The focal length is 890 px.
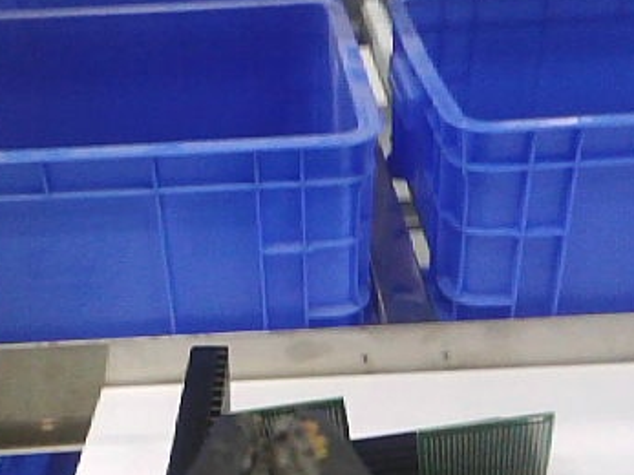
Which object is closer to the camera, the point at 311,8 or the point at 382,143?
the point at 311,8

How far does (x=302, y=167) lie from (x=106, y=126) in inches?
14.05

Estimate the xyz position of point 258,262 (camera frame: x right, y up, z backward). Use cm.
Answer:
(-3.9, -1.7, -59.9)

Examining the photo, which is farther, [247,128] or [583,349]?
[247,128]

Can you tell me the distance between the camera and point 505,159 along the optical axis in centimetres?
57.2

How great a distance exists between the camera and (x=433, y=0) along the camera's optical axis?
831 mm

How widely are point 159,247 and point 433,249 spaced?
208mm

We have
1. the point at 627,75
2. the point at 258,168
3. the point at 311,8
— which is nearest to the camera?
the point at 258,168

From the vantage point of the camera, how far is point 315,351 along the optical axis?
62.7 cm

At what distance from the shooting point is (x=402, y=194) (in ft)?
2.677

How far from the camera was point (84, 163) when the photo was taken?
549 millimetres

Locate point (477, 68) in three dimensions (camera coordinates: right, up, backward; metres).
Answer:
(0.150, 0.158, -0.860)

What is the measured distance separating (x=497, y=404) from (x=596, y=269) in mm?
116

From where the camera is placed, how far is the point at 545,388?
2.011 feet

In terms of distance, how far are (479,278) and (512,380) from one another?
7.4 centimetres

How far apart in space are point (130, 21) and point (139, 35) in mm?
15

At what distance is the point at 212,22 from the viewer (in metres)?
0.816

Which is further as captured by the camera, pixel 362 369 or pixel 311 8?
pixel 311 8

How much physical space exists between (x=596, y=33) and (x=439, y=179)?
1.083ft

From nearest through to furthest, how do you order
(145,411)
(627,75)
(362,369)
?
(145,411), (362,369), (627,75)

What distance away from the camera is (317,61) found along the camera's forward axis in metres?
0.835

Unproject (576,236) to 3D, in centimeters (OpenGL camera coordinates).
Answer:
(17.1, 0.0, -60.7)

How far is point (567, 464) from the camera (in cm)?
53.3
